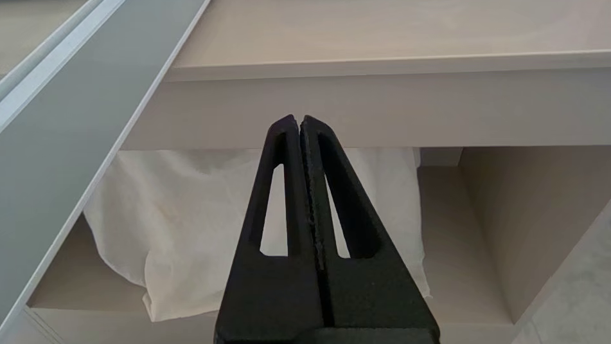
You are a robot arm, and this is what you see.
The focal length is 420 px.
Operator: What's the spatial distance between pixel (457,170) and pixel (479,56)? (Unit: centimetres) Return JSON.
Robot: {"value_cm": 59.9}
Operator: Let me know the depth of pixel (524,105). (Unit: centimetres) Return JSON.
Robot: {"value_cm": 36.9}
Operator: Depth order question: does pixel (207,289) come after pixel (407,12) going away from the camera? Return JSON.
Robot: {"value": true}
Operator: is pixel (463,284) more distant from the lens than pixel (417,132)
Return JSON.
Robot: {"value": true}
Operator: What's the depth to pixel (479,56)? (Unit: centimetres) Return JSON.
Robot: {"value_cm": 32.7}
Operator: Pixel (457,170) is less than 200 centimetres from camera, true? Return JSON.
Robot: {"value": true}
Operator: Measure the straight-line distance from pixel (463,284) to pixel (417,132). (Unit: centimetres) Return JSON.
Robot: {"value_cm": 45.1}
